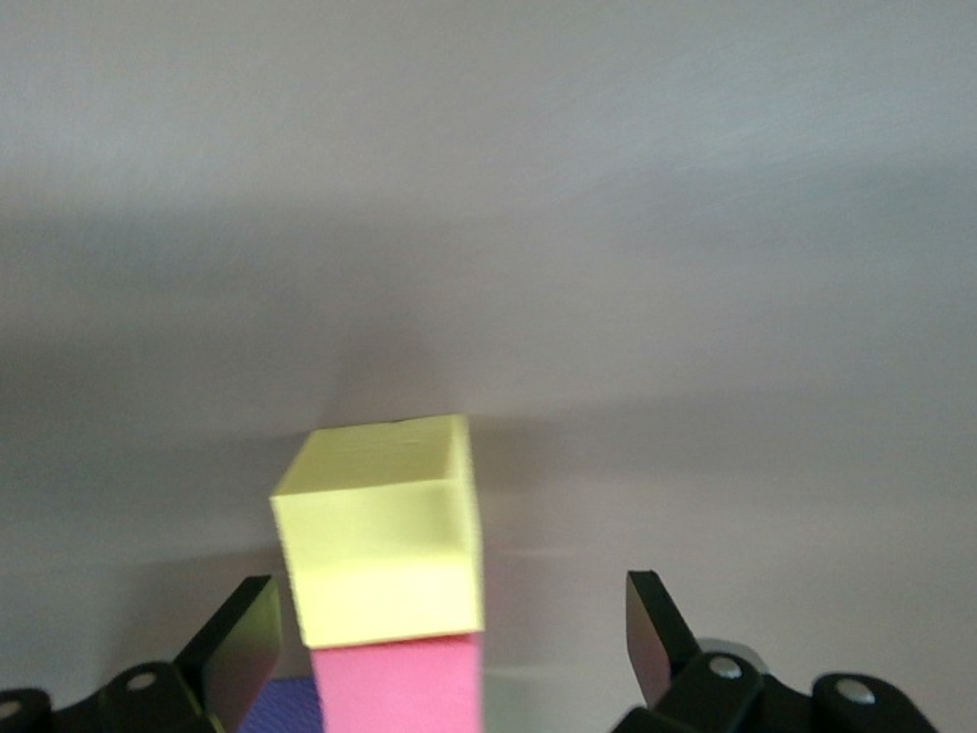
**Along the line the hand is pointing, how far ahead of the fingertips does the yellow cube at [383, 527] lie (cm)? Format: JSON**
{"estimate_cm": 2.8}

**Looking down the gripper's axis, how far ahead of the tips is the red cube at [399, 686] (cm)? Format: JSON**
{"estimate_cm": 4.6}

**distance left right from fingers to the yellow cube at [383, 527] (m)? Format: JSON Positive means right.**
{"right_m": -0.024}

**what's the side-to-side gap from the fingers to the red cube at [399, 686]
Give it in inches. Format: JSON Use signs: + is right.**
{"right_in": -0.9}

